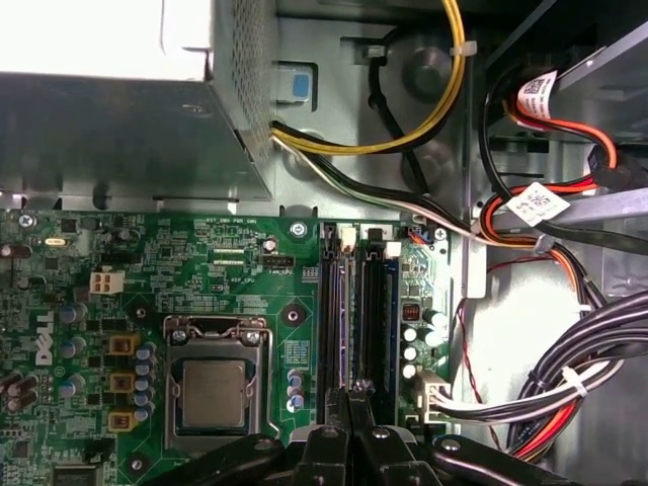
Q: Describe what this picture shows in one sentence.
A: A black gripper reaches toward the memory slots on a green Dell motherboard, with a metal box at the upper left and bundles of coloured cables on the right.
Q: How far does pixel (171,73) sit from the metal power supply box at (101,101)?
A: 1.8 cm
Q: Could you estimate how far the metal power supply box at (101,101) is from the camera?
A: I'd say 7.0 cm.
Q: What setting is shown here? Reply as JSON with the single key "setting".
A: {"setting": "inside an open desktop computer case"}
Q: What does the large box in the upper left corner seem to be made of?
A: Bare grey metal
